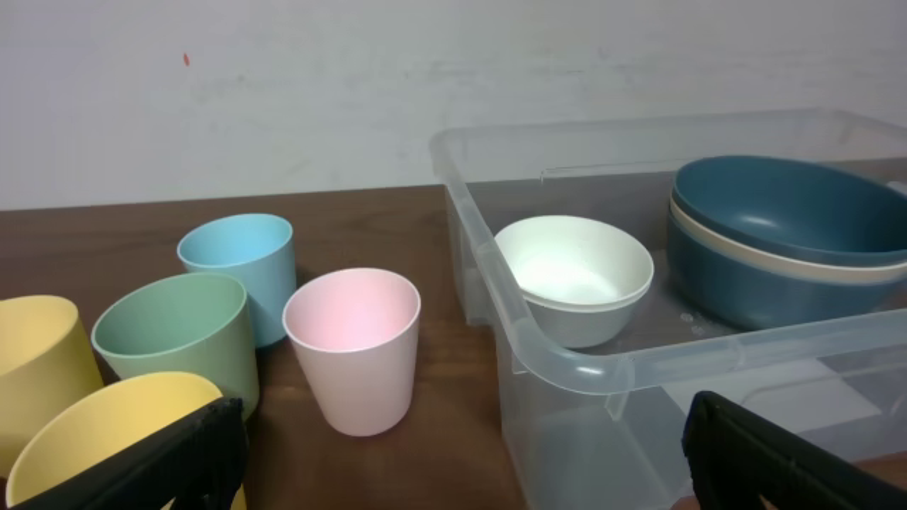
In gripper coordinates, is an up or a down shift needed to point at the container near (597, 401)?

down

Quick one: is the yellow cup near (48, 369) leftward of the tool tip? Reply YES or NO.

YES.

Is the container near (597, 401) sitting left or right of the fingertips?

right

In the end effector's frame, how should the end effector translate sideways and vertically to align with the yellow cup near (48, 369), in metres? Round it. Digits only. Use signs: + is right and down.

(-0.21, 0.08)

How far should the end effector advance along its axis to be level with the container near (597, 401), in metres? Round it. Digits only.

0.05

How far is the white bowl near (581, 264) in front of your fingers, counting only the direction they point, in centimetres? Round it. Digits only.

28

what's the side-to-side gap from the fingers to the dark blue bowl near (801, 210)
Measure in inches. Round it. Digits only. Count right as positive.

11

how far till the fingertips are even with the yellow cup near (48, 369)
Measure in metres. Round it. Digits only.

0.11

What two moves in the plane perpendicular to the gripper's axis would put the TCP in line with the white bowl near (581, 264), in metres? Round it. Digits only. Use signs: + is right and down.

(0.11, 0.11)

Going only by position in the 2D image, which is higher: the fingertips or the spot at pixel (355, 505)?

The fingertips.

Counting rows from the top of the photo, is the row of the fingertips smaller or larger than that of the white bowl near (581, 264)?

Larger.

